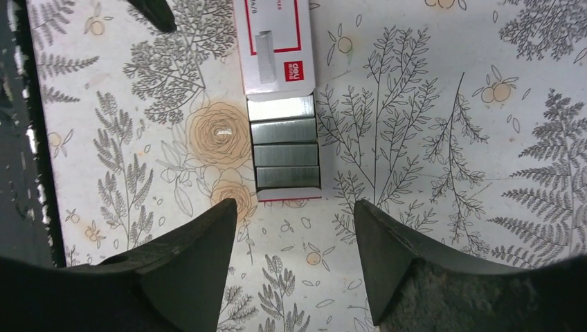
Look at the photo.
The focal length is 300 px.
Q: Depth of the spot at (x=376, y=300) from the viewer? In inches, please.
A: 4.2in
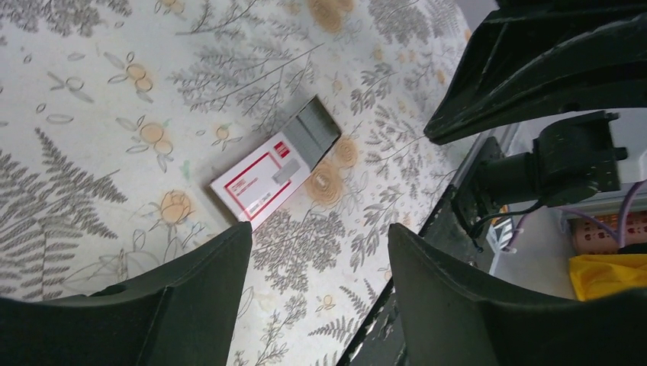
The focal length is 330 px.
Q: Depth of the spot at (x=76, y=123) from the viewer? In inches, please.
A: 6.3in
